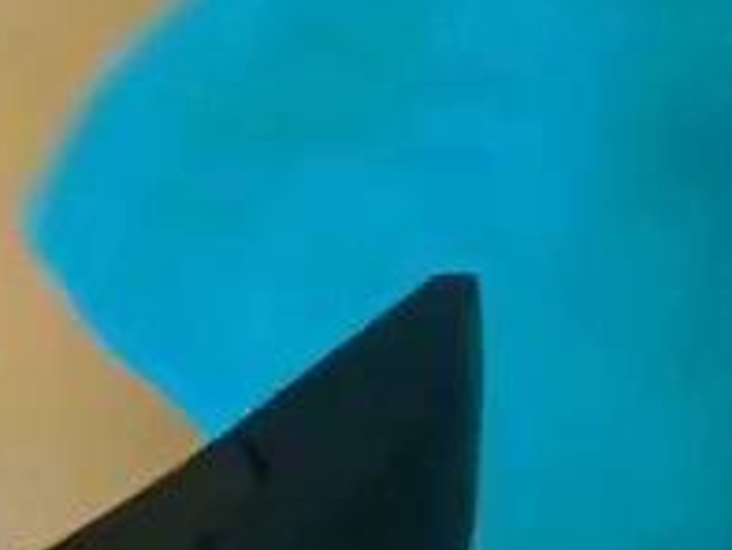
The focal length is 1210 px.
The surface at (46, 496) vs the surface at (217, 366): how much deeper into the scene is the first (mm)?

103

What's the z-distance of the surface at (633, 429) from the camera (mm)?

152

The surface at (94, 496) or the surface at (626, 161): which one is nearer the camera?

surface at (626, 161)

Answer this for the image: the surface at (76, 198) closer to the camera than the surface at (663, 87)? Write 1 for yes and 0 for no.

0

Report the point-to-point distance between the surface at (626, 161) and the surface at (217, 366). Report lengths in mm.

67

Between the surface at (46, 496) and the surface at (94, 496), what's the distance (mm)?

15

The surface at (76, 198) is how far from the surface at (663, 87) (mm)?

95

